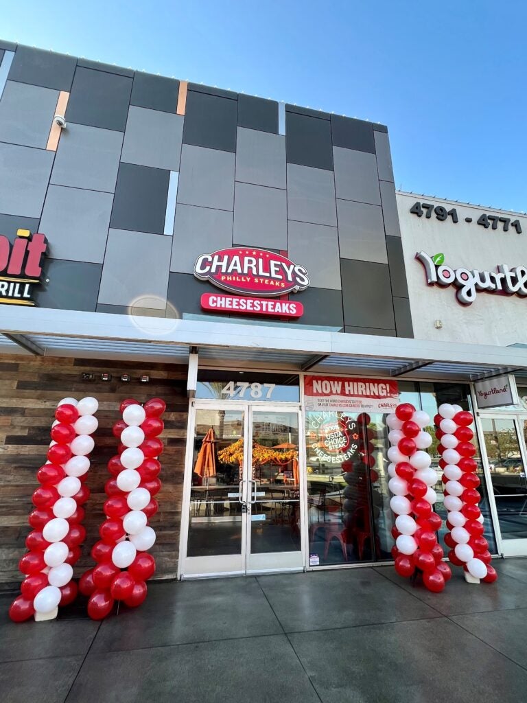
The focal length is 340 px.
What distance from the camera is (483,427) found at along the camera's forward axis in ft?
20.4

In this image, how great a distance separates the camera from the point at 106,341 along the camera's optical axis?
4383mm

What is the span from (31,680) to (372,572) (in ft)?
13.7

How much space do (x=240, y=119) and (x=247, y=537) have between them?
736cm

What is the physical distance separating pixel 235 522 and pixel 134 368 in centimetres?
271

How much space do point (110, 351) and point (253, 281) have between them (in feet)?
7.89

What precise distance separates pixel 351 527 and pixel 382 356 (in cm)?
283

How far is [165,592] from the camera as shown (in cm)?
430

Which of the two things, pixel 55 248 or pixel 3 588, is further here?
pixel 55 248

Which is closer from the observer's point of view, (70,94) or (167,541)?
(167,541)

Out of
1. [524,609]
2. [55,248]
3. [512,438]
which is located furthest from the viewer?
[512,438]

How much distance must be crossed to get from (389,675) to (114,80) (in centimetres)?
912

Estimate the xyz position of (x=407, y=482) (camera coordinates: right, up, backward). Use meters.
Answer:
(1.97, -1.80, -4.72)

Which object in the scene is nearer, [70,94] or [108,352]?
[108,352]

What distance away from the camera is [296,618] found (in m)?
3.68

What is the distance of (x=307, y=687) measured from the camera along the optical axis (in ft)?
8.71

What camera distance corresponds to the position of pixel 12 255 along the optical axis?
16.0 ft

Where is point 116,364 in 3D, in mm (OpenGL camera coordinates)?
(-2197, -190, -5152)

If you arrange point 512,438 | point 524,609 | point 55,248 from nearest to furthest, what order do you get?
point 524,609 → point 55,248 → point 512,438

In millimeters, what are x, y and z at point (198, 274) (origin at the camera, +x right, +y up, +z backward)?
(-1023, 1218, -5422)

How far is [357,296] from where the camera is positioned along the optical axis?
19.8ft

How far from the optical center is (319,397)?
562 centimetres

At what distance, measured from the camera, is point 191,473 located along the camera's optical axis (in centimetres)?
498
